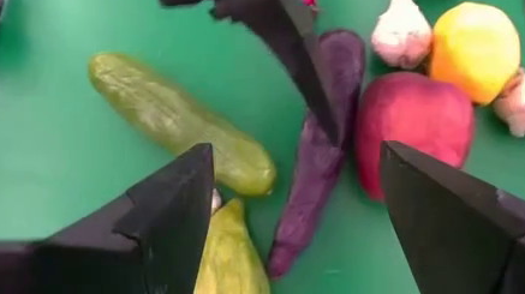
What's the spatial distance between the lemon at (477, 51) and the garlic bulb at (403, 35) in millimeters? -> approx 46 millimeters
What's the distance from my viewpoint to the lemon at (477, 51) in millimeters? -> Somewhere near 233 millimeters.
Could you tell me whether the garlic bulb at (403, 35) would fit into a gap 50 millimeters wide? Reply YES or NO. -> YES
